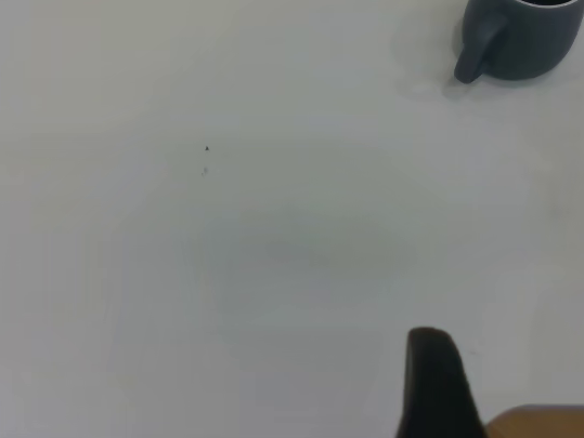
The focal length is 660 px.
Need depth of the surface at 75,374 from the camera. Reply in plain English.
Measured from the camera, the surface at 75,374 is 482 millimeters away.
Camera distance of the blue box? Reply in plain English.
There isn't a blue box in this view.
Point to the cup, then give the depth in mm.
526,17, 500 millimeters
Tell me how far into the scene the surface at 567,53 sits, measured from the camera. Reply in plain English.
The surface at 567,53 has a depth from the camera of 566 millimeters.
